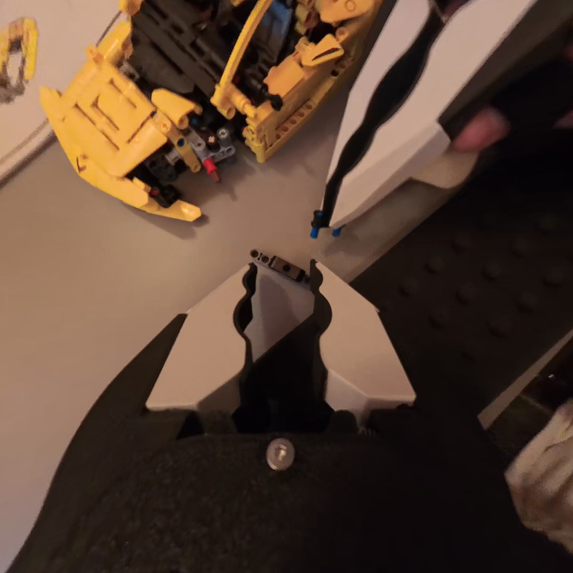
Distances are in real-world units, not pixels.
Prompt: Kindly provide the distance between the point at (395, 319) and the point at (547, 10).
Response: The 3D distance between the point at (395, 319) and the point at (547, 10) comes to 4.8 inches.

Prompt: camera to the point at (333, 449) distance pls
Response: In camera coordinates, the point at (333, 449) has a depth of 2.0 inches.

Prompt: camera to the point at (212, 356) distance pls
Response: Measured from the camera, the point at (212, 356) is 3.0 inches away.

